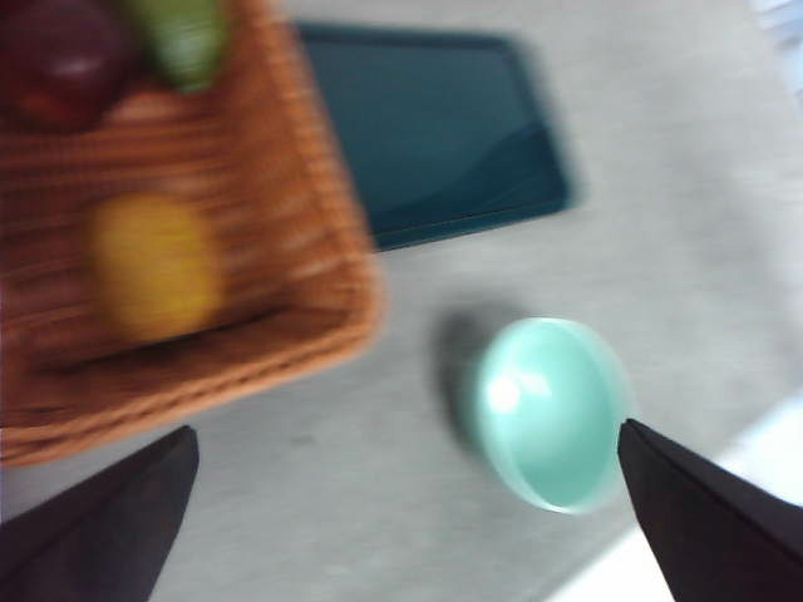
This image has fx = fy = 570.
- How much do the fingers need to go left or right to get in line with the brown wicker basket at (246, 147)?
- 9.5 centimeters left, more or less.
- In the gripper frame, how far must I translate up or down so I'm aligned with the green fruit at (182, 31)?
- Move 9.7 centimeters up.
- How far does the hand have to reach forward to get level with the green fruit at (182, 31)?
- Around 21.0 centimeters to go.
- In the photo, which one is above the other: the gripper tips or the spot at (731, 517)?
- The gripper tips appear above the spot at (731, 517) in the photo.
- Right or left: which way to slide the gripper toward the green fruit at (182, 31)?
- Looks like left.
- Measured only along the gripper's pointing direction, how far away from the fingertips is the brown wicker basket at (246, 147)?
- 23.3 centimeters or so.
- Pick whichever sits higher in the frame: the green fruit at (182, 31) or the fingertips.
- The green fruit at (182, 31) is higher in the frame.
